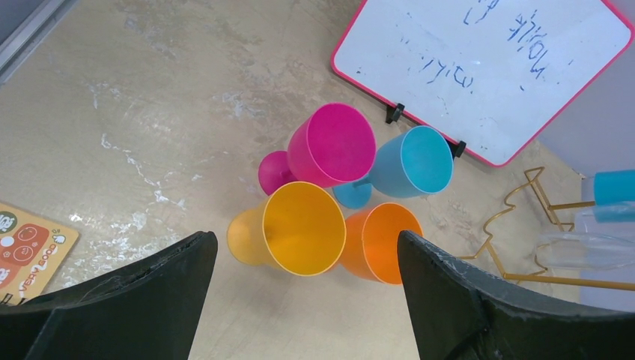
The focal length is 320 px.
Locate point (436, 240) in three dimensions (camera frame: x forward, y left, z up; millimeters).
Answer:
(583, -207, -104)

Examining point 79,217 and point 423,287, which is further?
point 79,217

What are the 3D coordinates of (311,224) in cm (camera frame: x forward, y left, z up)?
(34.5, 1.2, -4.4)

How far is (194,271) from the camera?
12.2 centimetres

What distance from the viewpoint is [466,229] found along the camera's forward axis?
24.58 inches

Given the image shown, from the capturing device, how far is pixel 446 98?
1.841 feet

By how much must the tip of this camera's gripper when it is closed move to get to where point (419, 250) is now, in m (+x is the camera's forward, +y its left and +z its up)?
(-0.032, -0.043, 0.000)

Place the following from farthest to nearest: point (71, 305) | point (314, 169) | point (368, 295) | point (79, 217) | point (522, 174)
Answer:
point (522, 174), point (368, 295), point (79, 217), point (314, 169), point (71, 305)

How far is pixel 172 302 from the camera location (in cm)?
10.4

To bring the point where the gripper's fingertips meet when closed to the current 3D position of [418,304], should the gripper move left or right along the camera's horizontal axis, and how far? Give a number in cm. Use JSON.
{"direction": "right", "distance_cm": 4.3}

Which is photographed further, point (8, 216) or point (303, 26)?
point (303, 26)

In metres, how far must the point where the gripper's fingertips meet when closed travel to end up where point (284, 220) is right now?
0.228

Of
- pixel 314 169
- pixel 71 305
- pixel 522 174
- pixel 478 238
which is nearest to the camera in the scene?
pixel 71 305

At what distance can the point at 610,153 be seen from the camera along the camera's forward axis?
783 millimetres

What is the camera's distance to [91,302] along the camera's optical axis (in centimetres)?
6.8

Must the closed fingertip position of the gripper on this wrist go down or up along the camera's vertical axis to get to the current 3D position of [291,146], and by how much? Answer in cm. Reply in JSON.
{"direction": "up", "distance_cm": 6.4}

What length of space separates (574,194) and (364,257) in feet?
2.705

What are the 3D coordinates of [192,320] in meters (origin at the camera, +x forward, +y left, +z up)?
(0.119, 0.049, -0.051)

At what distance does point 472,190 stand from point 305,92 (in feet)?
1.298

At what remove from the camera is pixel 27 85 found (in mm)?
349

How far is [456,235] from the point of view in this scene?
0.609 metres

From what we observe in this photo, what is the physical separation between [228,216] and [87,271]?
0.525 feet

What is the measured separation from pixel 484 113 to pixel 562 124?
0.320 m

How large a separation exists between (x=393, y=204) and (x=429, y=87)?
29.8 centimetres

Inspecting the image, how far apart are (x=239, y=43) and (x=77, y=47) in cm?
20.0

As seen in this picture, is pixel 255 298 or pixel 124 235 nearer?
pixel 124 235

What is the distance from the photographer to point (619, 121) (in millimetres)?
689
